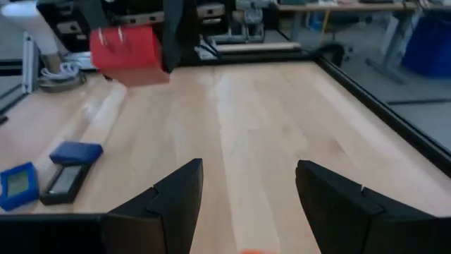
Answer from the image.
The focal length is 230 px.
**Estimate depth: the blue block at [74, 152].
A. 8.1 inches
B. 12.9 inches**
B

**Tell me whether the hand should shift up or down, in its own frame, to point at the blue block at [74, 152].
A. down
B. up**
A

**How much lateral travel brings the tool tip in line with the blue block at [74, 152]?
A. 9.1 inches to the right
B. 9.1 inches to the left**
B

